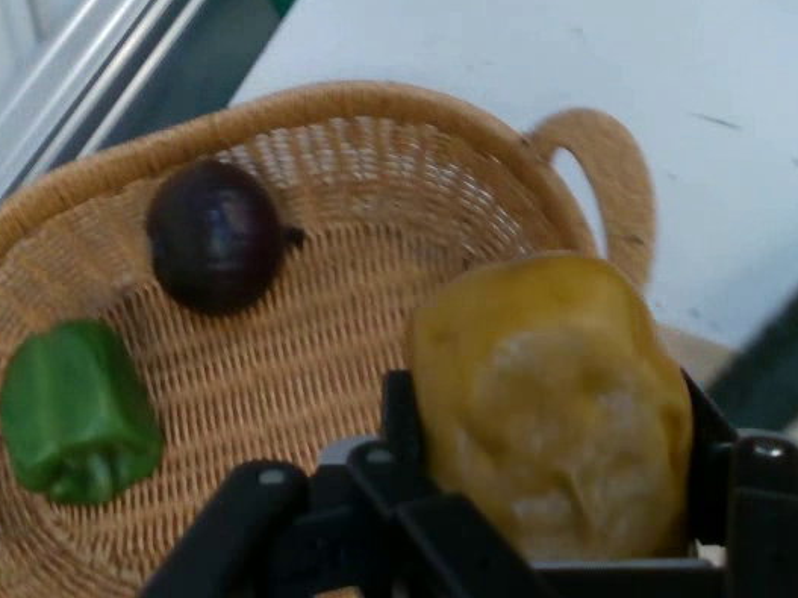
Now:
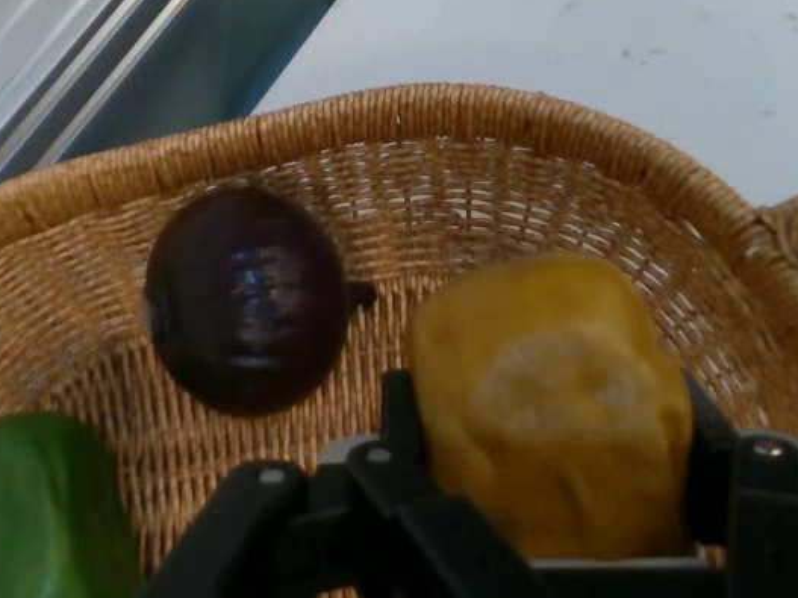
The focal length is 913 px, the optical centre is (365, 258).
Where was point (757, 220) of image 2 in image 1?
[523, 140]
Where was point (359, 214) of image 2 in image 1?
[288, 181]
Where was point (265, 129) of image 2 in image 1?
[218, 123]
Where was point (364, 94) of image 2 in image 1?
[280, 94]
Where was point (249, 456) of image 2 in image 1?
[225, 350]
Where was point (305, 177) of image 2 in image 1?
[247, 157]
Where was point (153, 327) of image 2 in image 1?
[153, 255]
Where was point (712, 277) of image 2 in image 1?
[510, 186]
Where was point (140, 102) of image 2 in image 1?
[125, 141]
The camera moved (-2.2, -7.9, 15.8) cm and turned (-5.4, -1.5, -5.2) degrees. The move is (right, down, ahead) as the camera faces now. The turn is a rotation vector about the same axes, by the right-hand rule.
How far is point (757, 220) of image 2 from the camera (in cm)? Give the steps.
In image 1: (523, 140)
Lens distortion: small
Without the rotation = (523, 140) rotated by (5.4, 1.5, 5.2) degrees = (565, 67)
Disparity in x = 565 - 757 = -192 px
Pixels from centre = 565 - 365 = 200 px
Depth = (focal length * move right - pixels from centre * move ahead) / disparity = (913 * (-2.2) - 200 * 15.8) / (-192) = (-2008.6 - 3160) / (-192) = -5168.6 / (-192) = 26.9 cm
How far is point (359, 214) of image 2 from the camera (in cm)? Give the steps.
In image 1: (288, 181)
Lens distortion: small
Without the rotation = (288, 181) rotated by (5.4, 1.5, 5.2) degrees = (322, 88)
Disparity in y = 88 - 214 = -126 px
Pixels from centre = 88 - 258 = -170 px
Depth = (focal length * move down - pixels from centre * move ahead) / disparity = (913 * (-7.9) - (-170) * 15.8) / (-126) = (-7212.7 - (-2686)) / (-126) = -4526.7 / (-126) = 35.9 cm
